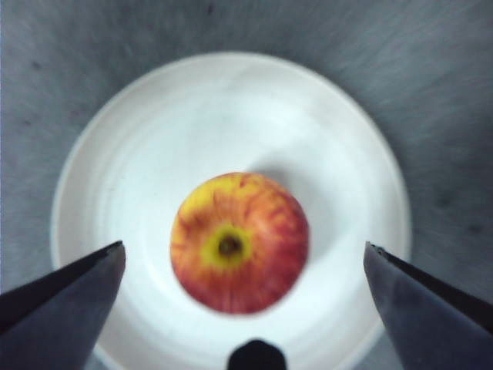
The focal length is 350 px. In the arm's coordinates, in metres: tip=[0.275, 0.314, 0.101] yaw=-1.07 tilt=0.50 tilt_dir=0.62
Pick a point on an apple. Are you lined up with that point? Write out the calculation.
Apple: at (238, 242)
Where the gripper would land: (254, 248)
Error right in the picture ≈ -0.007 m
Error up in the picture ≈ 0.003 m
Picture right, in the arm's axes = (cos(yaw), sin(yaw)) = (cos(-1.07), sin(-1.07)) = (0.480, -0.877)
Picture up, in the arm's axes = (-sin(yaw), cos(yaw)) = (0.877, 0.480)
Move = error right × picture right + error up × picture up = -0.007 × (0.480, -0.877) + 0.003 × (0.877, 0.480) = (-0.001, 0.008) m
Target = tip + move = (0.275, 0.314) + (-0.001, 0.008) = (0.274, 0.322) m
Length of the move = √((-0.001)² + 0.008²) = 0.008 m
Lined up (within 0.02 m)? 0.008 < 0.02, so yes
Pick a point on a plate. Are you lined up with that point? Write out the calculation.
Plate: at (232, 116)
Where the gripper would land: (254, 248)
Error right in the picture ≈ -0.018 m
Error up in the picture ≈ 0.079 m
Picture right, in the arm's axes = (cos(yaw), sin(yaw)) = (cos(-1.07), sin(-1.07)) = (0.480, -0.877)
Picture up, in the arm's axes = (-sin(yaw), cos(yaw)) = (0.877, 0.480)
Move = error right × picture right + error up × picture up = -0.018 × (0.480, -0.877) + 0.079 × (0.877, 0.480) = (0.061, 0.054) m
Target = tip + move = (0.275, 0.314) + (0.061, 0.054) = (0.336, 0.368) m
Length of the move = √(0.061² + 0.054²) = 0.081 m
Lined up (within 0.02 m)? 0.081 ≥ 0.02, so no
